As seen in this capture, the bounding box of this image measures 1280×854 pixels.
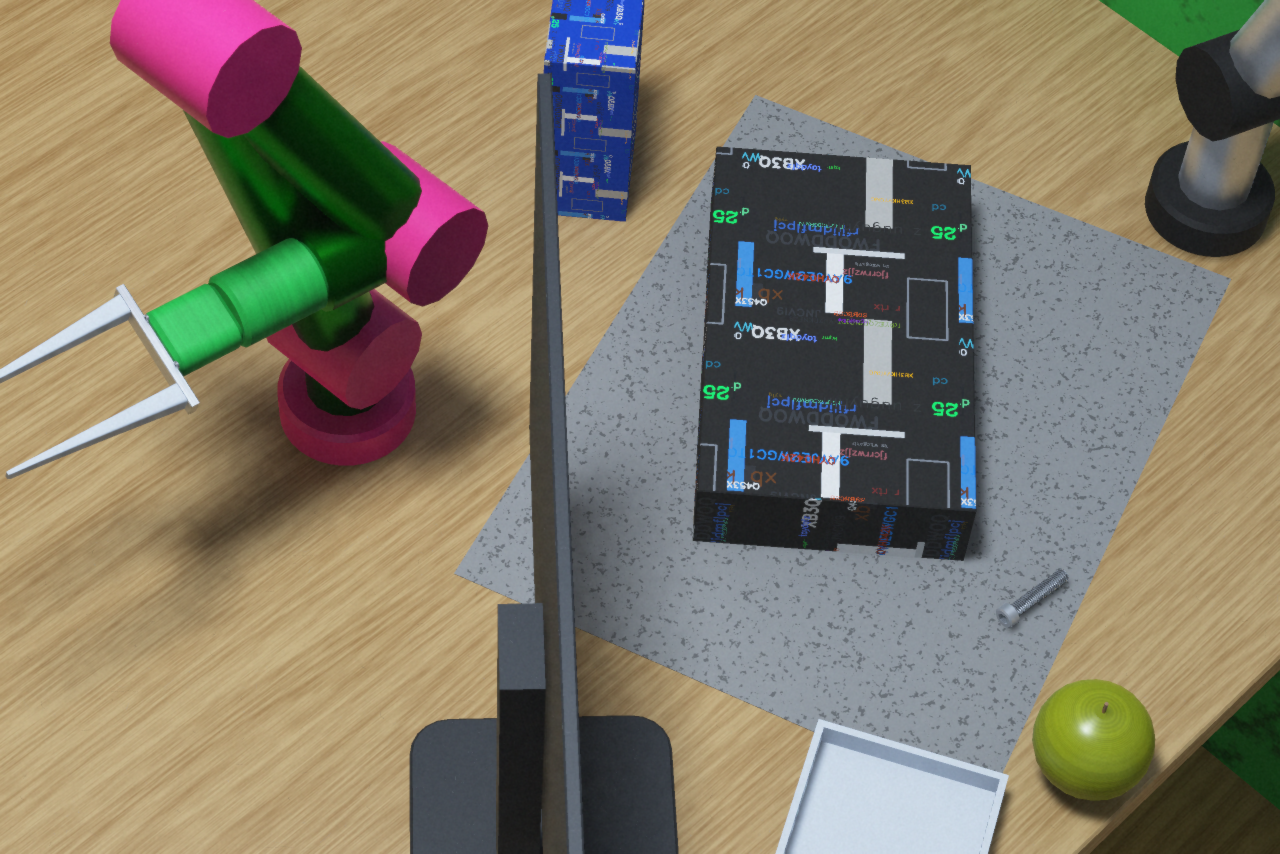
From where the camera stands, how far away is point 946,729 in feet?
6.02

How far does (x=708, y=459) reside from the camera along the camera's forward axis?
73.94 inches

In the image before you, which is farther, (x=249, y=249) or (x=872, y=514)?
(x=249, y=249)

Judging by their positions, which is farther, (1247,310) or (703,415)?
(1247,310)

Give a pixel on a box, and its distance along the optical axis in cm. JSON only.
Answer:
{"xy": [837, 356], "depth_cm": 193.4}

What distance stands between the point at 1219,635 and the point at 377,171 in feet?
2.17

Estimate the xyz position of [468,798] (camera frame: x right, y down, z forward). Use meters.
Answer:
(-0.110, 0.237, 1.779)

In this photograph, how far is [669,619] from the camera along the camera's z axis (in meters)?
1.88

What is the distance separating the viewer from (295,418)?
1.92 meters

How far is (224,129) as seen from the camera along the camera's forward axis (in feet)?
5.11

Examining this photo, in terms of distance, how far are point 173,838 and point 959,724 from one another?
1.693ft

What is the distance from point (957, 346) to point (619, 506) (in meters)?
0.26

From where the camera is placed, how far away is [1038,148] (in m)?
2.14

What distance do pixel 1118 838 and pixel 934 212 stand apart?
0.91 m

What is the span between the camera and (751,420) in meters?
1.90

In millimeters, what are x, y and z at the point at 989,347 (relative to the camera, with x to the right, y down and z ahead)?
(254, -58, 2024)

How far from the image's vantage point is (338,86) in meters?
2.14

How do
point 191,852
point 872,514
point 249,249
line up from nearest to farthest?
point 191,852 → point 872,514 → point 249,249
